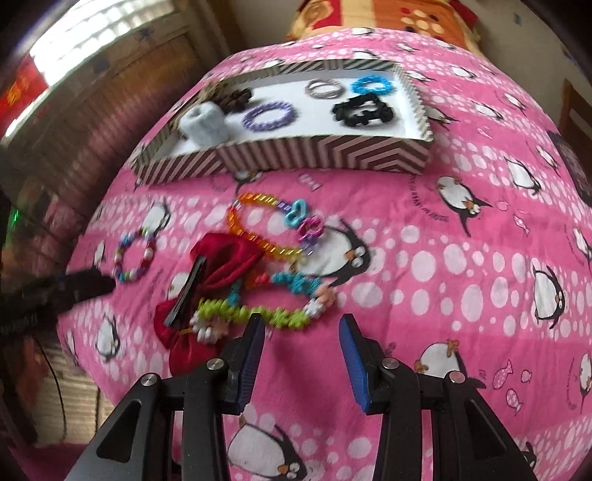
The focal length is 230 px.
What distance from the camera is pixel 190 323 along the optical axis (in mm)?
129

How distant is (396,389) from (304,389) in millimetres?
70

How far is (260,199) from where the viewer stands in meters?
0.181

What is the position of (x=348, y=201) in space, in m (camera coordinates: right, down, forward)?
(0.039, -0.047, 0.167)

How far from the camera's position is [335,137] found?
0.483 feet

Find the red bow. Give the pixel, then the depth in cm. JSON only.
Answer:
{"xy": [218, 266], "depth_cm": 15.0}

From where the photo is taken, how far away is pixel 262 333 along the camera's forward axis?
112 mm

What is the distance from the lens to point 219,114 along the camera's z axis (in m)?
0.209

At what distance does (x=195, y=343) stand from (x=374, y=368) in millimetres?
109

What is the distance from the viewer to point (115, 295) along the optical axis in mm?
184

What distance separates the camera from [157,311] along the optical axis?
147 millimetres

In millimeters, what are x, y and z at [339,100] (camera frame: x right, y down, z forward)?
(52, -205, 232)

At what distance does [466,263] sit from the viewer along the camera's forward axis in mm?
126

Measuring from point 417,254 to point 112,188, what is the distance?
1.491 ft

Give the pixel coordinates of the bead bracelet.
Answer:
[134,257]

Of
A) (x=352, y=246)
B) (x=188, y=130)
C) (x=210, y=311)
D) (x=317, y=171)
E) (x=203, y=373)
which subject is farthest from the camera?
(x=188, y=130)

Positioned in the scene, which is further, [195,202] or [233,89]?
[233,89]

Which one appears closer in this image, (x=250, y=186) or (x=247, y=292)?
(x=247, y=292)

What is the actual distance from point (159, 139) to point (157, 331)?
27.3cm
